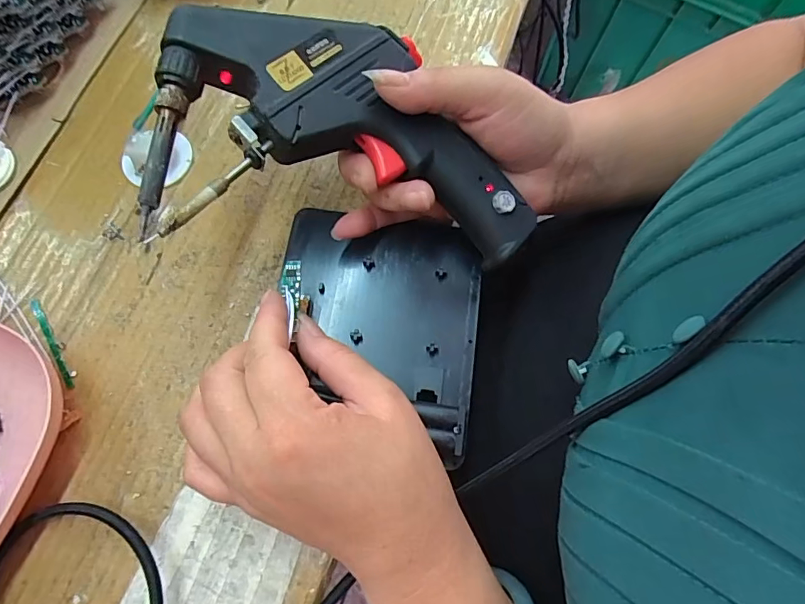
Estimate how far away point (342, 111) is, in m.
0.223
